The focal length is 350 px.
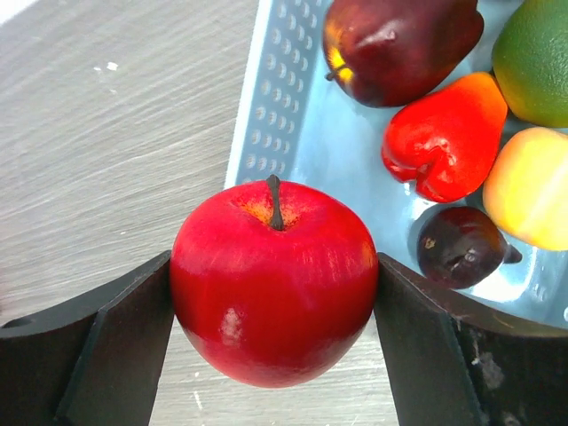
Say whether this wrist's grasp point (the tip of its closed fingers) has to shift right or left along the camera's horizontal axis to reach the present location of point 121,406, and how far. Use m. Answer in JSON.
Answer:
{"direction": "left", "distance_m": 0.040}

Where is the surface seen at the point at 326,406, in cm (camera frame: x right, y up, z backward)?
(3.8, -15.3, -27.9)

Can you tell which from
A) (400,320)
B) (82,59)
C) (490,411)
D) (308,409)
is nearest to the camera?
(490,411)

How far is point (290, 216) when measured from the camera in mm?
124

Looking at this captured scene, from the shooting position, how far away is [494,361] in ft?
0.206

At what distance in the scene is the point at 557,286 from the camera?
0.723ft

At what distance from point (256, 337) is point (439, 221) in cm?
15.8

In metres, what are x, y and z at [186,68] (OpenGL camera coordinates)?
(-0.082, 0.132, -0.309)

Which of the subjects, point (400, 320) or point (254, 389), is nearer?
point (400, 320)

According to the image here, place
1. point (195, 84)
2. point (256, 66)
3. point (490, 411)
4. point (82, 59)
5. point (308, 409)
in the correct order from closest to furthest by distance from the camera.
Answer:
1. point (490, 411)
2. point (256, 66)
3. point (308, 409)
4. point (195, 84)
5. point (82, 59)

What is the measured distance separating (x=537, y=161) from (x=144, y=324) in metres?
0.195

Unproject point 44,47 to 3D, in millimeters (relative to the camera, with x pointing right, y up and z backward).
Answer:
(-252, 183, -371)

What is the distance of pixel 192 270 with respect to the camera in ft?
0.356

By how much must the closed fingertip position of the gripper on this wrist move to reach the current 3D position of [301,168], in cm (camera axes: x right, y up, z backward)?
(1.9, 5.6, -12.5)

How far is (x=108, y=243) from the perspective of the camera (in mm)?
352

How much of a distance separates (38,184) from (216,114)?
23.6cm

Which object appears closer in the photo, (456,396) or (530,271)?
(456,396)

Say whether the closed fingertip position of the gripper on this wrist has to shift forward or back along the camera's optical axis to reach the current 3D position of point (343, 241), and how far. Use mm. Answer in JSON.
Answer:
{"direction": "back", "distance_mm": 37}

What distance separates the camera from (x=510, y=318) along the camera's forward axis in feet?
0.256

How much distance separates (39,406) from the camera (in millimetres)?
65

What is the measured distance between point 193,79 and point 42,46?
0.202m

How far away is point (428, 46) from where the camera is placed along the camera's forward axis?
18.2cm

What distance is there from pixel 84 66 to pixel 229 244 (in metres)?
0.347

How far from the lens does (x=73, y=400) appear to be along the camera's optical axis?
0.234ft

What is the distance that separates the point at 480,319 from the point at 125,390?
0.092 meters

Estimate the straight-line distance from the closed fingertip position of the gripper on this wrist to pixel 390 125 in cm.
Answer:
11.4

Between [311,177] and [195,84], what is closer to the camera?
[311,177]
